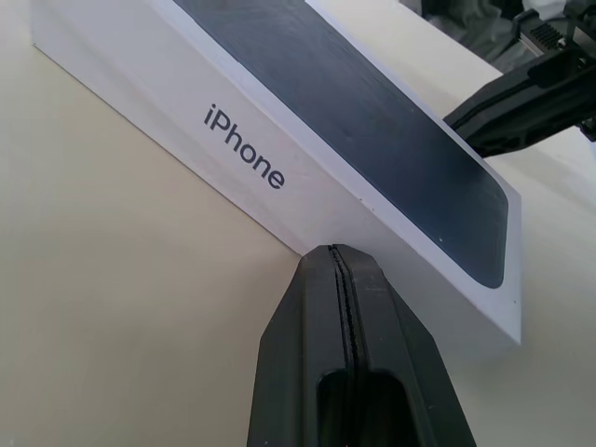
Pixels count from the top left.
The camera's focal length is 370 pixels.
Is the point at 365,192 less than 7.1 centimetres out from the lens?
no

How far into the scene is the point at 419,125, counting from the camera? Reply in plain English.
The camera sees the point at 419,125 at a depth of 13.9 centimetres.

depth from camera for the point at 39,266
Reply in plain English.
The distance from the camera to the point at 39,266 is 7.9 centimetres.

